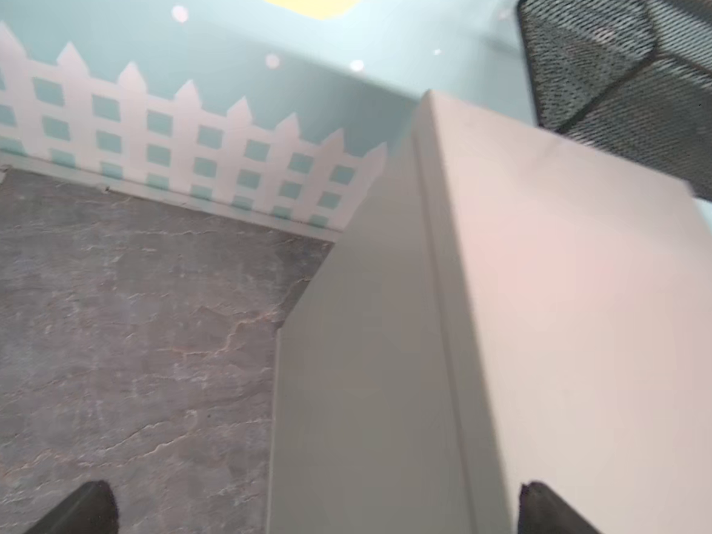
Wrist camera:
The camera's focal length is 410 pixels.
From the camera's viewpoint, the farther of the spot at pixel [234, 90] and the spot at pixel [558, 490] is the spot at pixel [234, 90].
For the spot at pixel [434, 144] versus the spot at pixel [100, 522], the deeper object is the spot at pixel [434, 144].
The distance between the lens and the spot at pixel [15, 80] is 41.3 cm.
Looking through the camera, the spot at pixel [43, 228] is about 44.2 cm away.
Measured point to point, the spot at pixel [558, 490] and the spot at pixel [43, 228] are 54.1 cm apart.
